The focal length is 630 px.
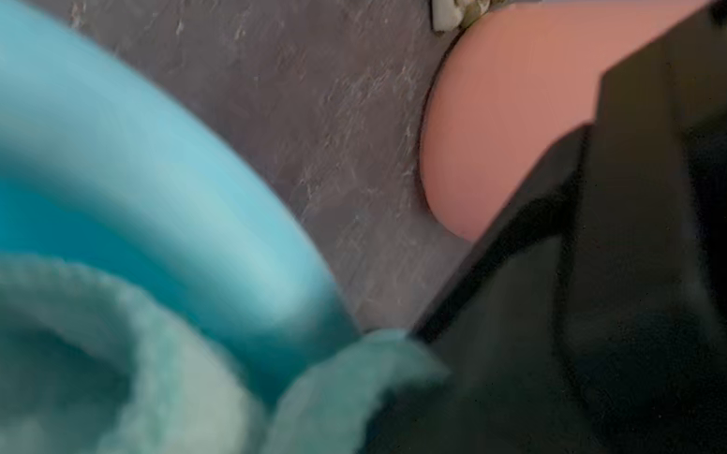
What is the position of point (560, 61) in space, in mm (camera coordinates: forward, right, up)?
(439, 114, 92)

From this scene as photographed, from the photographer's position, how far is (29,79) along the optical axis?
0.196 feet

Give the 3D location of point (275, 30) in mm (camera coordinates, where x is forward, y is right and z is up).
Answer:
(343, -49, 96)

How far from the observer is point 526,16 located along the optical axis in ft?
1.571

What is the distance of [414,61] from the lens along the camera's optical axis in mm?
472

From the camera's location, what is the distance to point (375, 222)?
0.473 metres

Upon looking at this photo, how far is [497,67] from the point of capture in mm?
460

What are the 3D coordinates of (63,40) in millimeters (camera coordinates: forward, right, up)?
(64, -32, 19)

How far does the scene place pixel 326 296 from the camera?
8.8cm

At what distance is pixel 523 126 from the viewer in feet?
1.443

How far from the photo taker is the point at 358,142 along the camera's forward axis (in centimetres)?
43.4

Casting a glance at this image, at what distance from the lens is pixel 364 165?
17.54 inches
